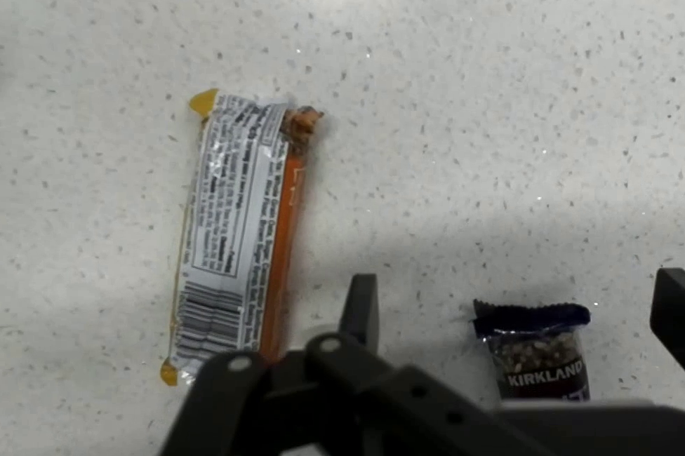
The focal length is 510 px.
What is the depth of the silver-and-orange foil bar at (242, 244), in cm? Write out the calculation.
True span ≈ 3.9 cm
Edges: (182, 235), (289, 252)
Span in pixels = √((289 − 182)² + (252 − 235)²) = 108 px
Depth = focal length × true span / span in pixels = 510 × 3.9 / 108 = 18.4 cm
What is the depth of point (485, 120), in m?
0.198
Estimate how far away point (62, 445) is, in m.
0.240
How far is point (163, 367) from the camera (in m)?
0.211
